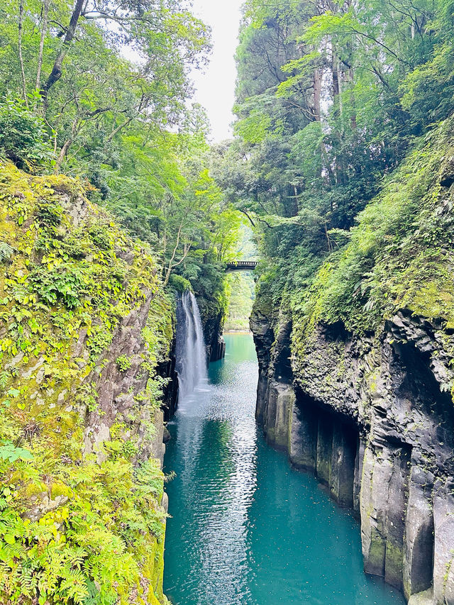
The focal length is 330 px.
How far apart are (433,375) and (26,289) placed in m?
8.20

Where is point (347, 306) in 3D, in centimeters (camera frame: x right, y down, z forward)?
(398, 12, 1084)

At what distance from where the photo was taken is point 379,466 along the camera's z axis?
8.22 m

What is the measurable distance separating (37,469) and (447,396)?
763 centimetres

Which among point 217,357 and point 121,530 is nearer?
point 121,530

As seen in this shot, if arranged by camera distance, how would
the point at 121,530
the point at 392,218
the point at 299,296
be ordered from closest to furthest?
the point at 121,530 → the point at 392,218 → the point at 299,296

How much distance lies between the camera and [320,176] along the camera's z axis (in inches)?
649

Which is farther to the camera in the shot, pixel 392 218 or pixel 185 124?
pixel 185 124

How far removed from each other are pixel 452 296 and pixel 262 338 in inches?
468

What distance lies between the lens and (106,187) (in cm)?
1210

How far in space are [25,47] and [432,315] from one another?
14141 mm

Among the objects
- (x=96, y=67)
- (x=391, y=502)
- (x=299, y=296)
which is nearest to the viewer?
(x=391, y=502)

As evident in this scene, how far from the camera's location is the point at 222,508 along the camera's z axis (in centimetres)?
1143

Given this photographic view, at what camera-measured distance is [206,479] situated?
13.2 meters

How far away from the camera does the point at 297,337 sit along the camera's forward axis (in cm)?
1398

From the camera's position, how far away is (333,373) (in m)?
11.4

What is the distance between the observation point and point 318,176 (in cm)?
1634

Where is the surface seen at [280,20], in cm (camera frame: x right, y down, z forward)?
(333, -1750, 2048)

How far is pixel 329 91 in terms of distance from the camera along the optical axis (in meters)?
19.7

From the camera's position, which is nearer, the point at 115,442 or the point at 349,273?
the point at 115,442

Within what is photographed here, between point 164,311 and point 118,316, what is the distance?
10.4 metres

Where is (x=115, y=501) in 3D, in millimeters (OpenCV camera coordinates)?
(-1598, 2859, 4746)

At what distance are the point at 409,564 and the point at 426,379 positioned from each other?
4.05m
